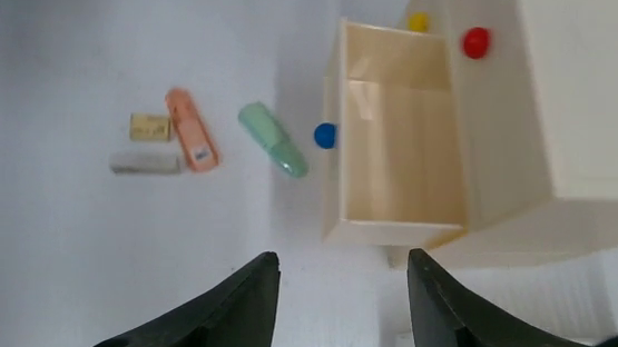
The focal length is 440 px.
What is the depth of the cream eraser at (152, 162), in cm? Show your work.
Physical size ≈ 5.9 cm
Edge pixels: (109, 161), (180, 163)
Size in pixels = √((180 − 109)² + (163 − 161)²) = 71 px
Distance = focal length × physical size ÷ size in pixels = 440 × 5.9 ÷ 71 = 36.6 cm
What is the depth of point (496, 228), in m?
0.261
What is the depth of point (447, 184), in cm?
35.9
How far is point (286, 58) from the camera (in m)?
0.460
